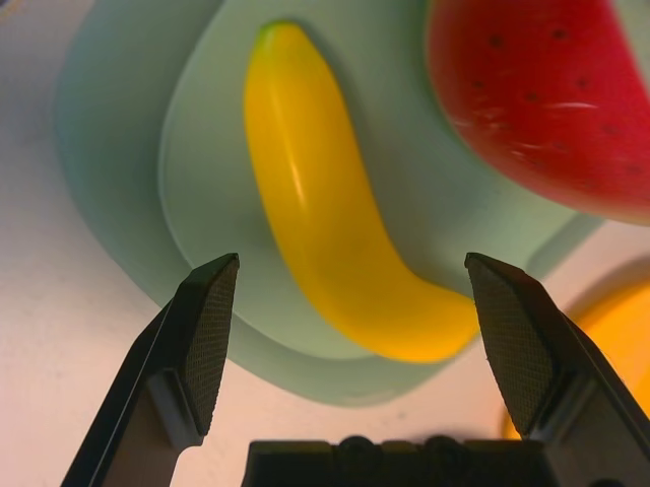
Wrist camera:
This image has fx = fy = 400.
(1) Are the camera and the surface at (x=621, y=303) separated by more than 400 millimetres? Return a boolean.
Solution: false
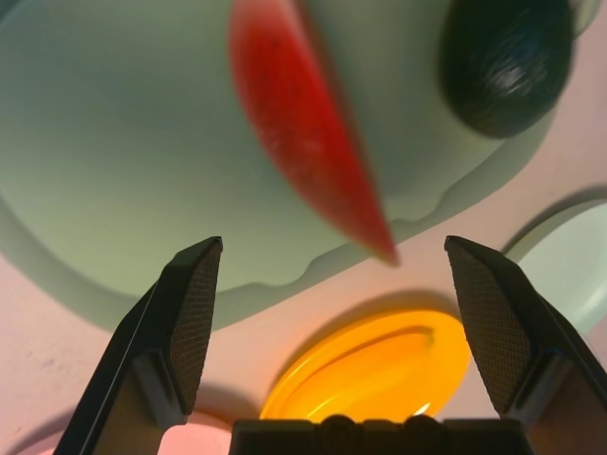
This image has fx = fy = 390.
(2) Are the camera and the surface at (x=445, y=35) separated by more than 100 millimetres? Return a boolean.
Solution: true
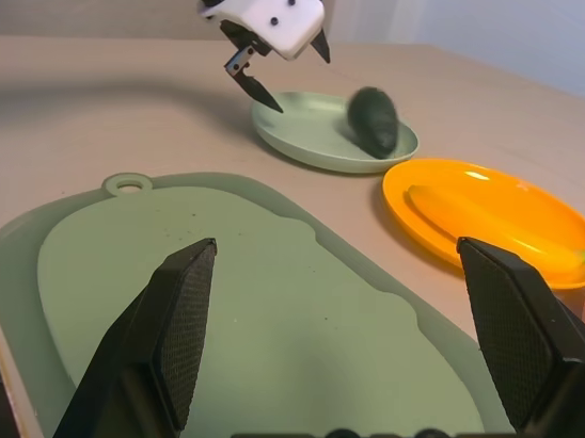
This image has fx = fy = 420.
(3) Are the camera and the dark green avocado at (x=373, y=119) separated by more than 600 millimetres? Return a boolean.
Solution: false
